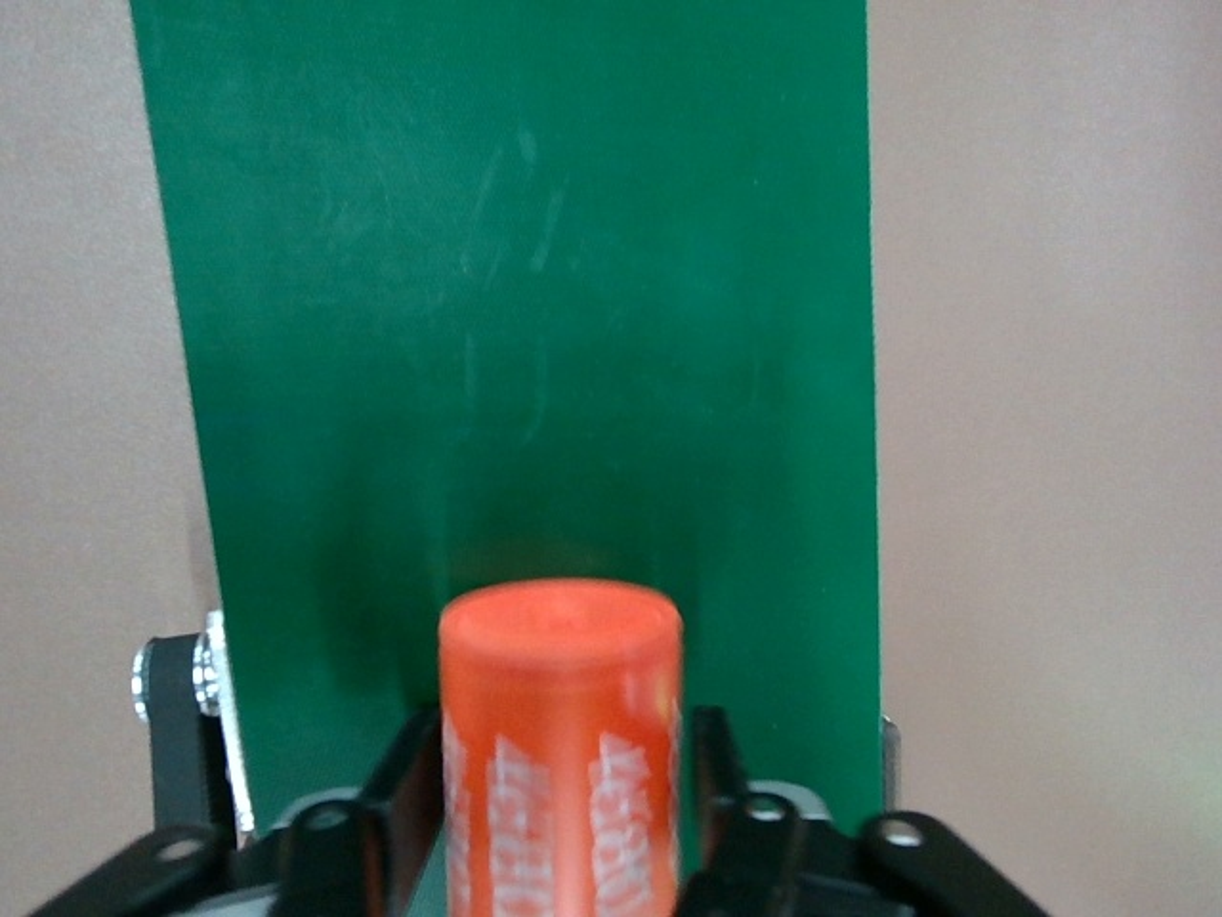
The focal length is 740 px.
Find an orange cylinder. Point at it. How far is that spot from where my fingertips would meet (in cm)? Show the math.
Where the fingertips would meet: pixel (570, 746), depth ≈ 16.4 cm
Orange cylinder: pixel (558, 667), depth ≈ 12.2 cm
Ahead = object depth − fingertip depth = 12.2 − 16.4 = -4.2 cm
Right of the fingertips ≈ 0.1 cm
Down from the fingertips ≈ -2.9 cm
Straight-line distance = √(ahead² + right² + down²) = √((-4.2)² + 0.1² + (-2.9)²) = 5.1 cm
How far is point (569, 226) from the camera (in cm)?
15.3
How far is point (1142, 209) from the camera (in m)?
0.29
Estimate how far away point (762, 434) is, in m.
0.17
